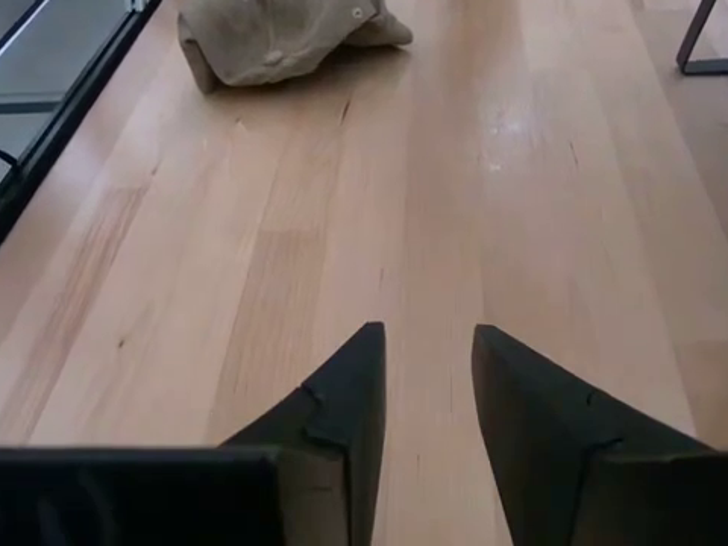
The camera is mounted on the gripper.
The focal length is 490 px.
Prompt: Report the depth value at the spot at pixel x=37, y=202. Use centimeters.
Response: 36.6cm

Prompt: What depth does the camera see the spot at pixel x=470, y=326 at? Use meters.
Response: 0.260m

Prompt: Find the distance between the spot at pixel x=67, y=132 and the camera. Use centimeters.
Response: 42.0cm

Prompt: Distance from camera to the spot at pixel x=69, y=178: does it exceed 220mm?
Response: yes

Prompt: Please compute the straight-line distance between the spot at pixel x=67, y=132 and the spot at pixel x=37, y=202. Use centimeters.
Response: 8.6cm

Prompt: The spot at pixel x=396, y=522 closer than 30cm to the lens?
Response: yes

